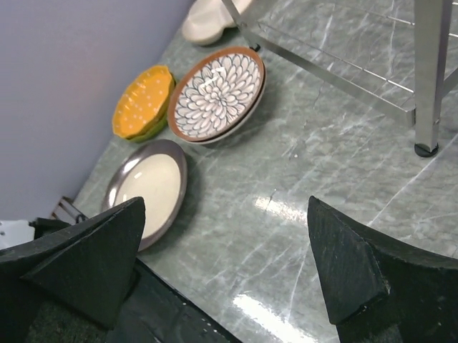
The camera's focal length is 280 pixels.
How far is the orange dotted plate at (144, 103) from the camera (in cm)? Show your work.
Physical size ≈ 19.1 cm
Edges: (115, 133), (171, 74)
Size in pixels = sqrt((171 - 115)^2 + (133 - 74)^2) = 81 px
Distance from the camera = focal length * physical size / size in pixels = 280 * 19.1 / 81 = 66.0 cm
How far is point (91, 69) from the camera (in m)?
0.699
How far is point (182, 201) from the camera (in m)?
0.461
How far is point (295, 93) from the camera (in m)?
0.469
